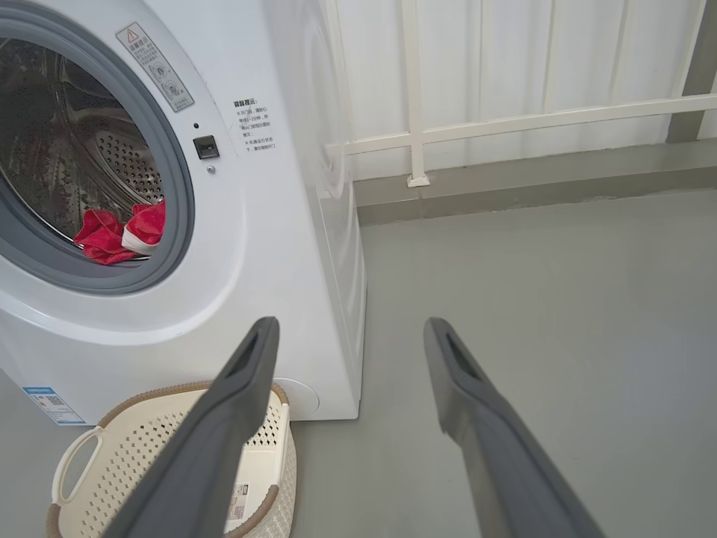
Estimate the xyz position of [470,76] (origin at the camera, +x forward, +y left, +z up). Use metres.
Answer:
(1.080, -0.327, 0.562)

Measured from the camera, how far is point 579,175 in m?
1.07

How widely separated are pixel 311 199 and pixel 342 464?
390 millimetres

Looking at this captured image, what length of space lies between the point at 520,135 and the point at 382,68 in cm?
50.2

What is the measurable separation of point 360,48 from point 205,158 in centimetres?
86.7

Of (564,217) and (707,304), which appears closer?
(707,304)

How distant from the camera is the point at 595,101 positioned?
1.08 m

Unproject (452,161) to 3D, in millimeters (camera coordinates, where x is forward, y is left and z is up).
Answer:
(1269, -321, 368)

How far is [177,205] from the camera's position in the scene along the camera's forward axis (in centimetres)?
39.6

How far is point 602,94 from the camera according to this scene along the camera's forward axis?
3.494 ft

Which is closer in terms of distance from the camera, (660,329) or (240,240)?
(240,240)

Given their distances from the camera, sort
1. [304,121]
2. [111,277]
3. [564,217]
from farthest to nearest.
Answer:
[564,217]
[111,277]
[304,121]

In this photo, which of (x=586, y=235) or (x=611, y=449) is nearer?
(x=611, y=449)

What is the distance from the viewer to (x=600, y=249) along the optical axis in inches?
34.29

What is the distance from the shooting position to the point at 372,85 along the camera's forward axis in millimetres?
1097

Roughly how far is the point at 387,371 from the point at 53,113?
0.75 metres

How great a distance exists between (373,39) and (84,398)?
3.600 ft

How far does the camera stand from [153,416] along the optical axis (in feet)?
1.76

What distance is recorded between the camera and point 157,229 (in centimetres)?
48.4

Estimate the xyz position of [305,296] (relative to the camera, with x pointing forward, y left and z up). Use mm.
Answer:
(437, 64, -33)

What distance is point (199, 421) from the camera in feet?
0.21

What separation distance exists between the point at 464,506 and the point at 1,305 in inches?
26.63

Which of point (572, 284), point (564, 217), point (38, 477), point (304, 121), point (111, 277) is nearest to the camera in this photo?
point (304, 121)
